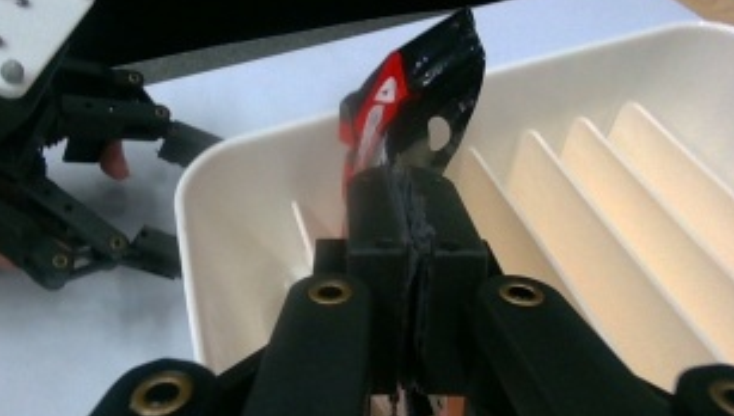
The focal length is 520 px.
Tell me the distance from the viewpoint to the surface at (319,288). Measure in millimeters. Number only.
75
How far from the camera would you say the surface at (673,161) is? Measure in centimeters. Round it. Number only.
22
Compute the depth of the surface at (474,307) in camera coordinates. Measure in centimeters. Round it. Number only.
8
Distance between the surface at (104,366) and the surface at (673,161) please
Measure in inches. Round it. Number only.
10
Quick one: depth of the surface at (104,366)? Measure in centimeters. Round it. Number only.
23
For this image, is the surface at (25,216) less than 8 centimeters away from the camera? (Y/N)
N.
